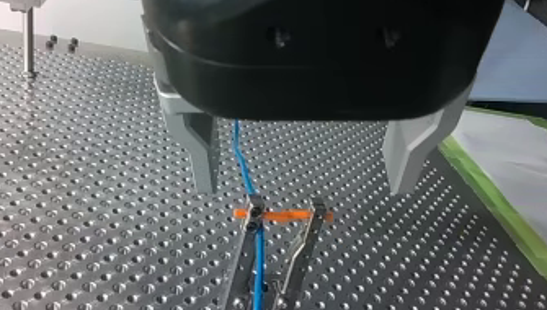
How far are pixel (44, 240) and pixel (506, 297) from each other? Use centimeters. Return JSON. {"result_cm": 39.2}
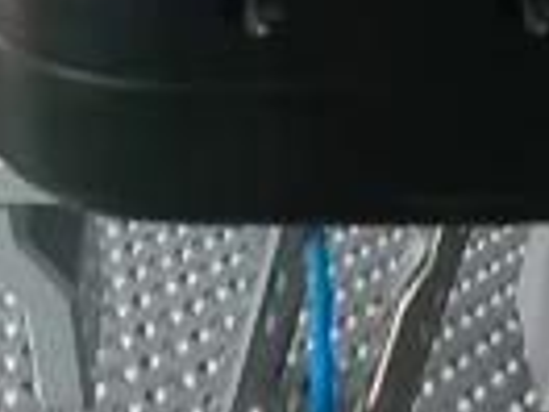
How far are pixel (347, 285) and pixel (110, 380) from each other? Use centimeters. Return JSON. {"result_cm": 13.0}
